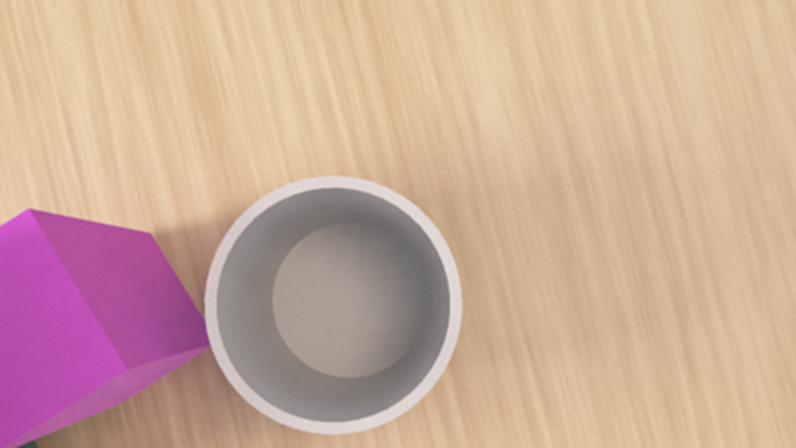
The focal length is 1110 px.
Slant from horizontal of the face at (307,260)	0°
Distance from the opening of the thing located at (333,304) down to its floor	8cm
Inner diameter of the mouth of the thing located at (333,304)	6cm
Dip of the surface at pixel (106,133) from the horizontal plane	0°
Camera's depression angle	87°
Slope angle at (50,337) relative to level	0°
